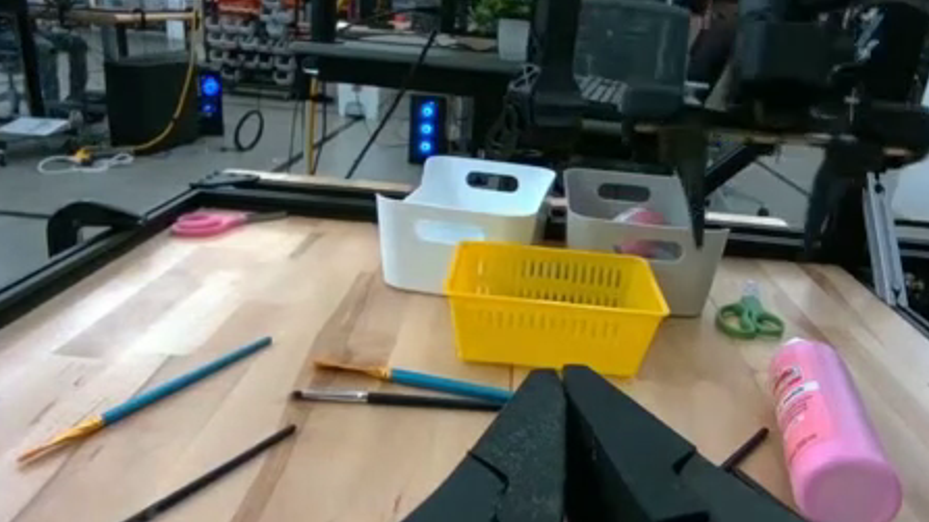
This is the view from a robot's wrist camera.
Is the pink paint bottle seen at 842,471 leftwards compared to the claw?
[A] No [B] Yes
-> A
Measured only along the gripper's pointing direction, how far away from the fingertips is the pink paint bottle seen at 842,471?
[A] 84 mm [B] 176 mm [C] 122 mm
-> B
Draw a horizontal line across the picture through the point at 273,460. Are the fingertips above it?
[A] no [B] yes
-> B
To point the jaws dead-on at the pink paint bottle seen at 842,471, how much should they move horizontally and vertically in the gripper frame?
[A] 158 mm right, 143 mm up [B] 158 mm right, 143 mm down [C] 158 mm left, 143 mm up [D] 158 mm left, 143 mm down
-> B
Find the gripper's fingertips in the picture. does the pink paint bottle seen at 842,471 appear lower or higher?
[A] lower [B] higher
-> A
